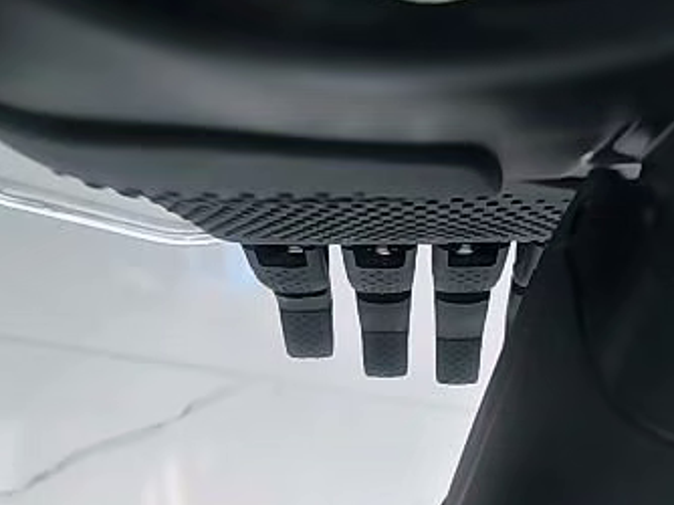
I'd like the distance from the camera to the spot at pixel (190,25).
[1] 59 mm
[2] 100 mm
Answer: 1
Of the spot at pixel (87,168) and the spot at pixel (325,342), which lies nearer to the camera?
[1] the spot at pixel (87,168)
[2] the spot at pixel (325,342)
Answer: 1
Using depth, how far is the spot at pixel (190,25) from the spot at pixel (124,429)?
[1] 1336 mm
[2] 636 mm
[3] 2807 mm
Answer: 2
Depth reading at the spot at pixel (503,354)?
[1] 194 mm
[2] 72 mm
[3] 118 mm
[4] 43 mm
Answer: 2
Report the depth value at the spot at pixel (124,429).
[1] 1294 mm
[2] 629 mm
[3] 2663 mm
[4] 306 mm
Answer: 2
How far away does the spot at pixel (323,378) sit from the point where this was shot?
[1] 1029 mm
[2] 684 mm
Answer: 2
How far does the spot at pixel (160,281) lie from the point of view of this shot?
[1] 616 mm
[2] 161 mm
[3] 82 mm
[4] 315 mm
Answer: 1
